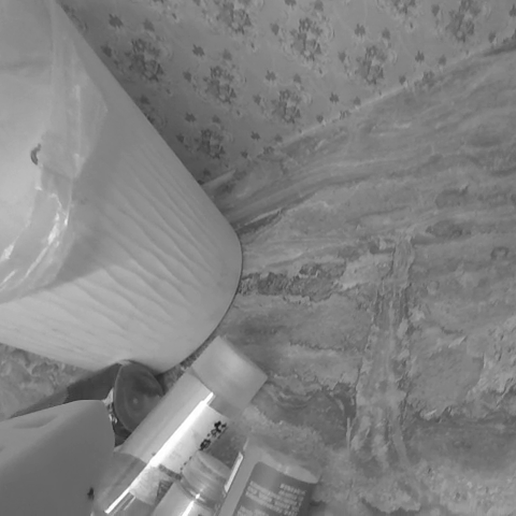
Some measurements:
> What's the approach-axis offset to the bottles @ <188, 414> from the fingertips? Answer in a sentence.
The bottles @ <188, 414> lie ahead of the gripper tips, along the gripper axis, by 6.9 inches.
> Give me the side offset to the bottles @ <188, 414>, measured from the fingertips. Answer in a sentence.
The horizontal offset in the image from the tool tip to the bottles @ <188, 414> is 3.9 inches to the left.
